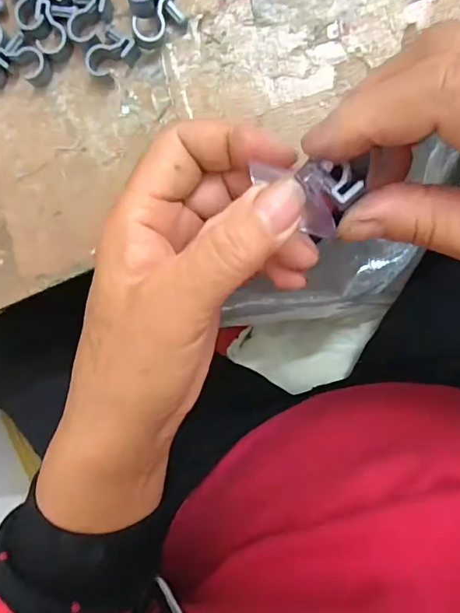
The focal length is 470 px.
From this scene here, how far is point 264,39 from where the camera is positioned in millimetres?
225

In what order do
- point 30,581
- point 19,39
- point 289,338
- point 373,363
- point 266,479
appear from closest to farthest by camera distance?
point 30,581 < point 19,39 < point 266,479 < point 373,363 < point 289,338

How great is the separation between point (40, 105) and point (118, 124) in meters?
0.04

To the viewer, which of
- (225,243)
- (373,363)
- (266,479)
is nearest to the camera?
(225,243)

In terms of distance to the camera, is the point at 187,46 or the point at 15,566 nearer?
the point at 15,566

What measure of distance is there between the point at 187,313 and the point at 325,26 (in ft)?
0.54

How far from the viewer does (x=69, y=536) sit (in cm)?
19.6

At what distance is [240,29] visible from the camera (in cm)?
22.5

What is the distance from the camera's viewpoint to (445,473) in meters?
0.25

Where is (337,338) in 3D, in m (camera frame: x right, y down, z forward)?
(0.116, 0.034, 0.513)

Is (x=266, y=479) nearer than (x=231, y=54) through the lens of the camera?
No

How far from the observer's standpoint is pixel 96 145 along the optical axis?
0.23 meters

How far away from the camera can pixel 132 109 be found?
232mm

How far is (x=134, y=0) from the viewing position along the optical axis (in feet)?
0.70

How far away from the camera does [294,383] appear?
1.484 feet

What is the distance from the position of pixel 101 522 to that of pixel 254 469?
12.5 centimetres

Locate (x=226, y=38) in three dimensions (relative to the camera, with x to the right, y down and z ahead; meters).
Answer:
(-0.002, -0.130, 0.226)

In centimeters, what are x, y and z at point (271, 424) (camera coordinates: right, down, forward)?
(2.9, 8.4, 33.5)

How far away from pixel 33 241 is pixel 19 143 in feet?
0.16

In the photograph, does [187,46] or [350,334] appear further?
[350,334]

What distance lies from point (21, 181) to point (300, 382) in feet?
1.02

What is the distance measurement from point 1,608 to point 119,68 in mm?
260

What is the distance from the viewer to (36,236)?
24.0 centimetres
